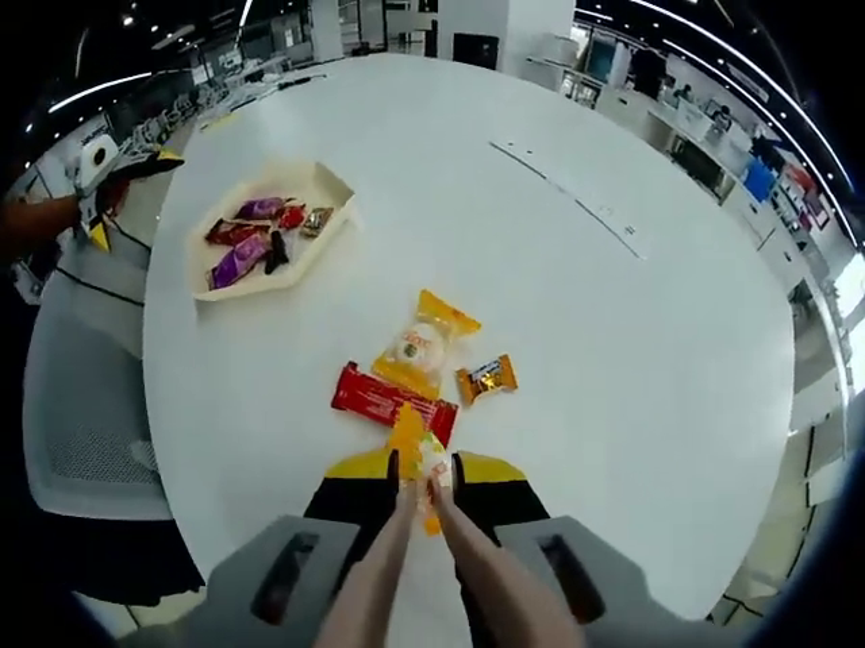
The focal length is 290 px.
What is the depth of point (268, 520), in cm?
14.9
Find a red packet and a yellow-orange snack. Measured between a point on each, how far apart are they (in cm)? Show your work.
Red packet: pixel (361, 394), depth ≈ 18.7 cm
Yellow-orange snack: pixel (412, 361), depth ≈ 19.5 cm
Difference in the image plane ≈ 4.2 cm
Depth difference = 19.5 − 18.7 = 0.8 cm
Distance = √(difference in the image plane² + depth difference²) = √(4.2² + 0.8²) = 4.3 cm
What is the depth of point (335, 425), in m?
0.19
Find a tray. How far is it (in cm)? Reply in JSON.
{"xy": [307, 181], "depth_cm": 31.5}
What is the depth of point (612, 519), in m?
0.15
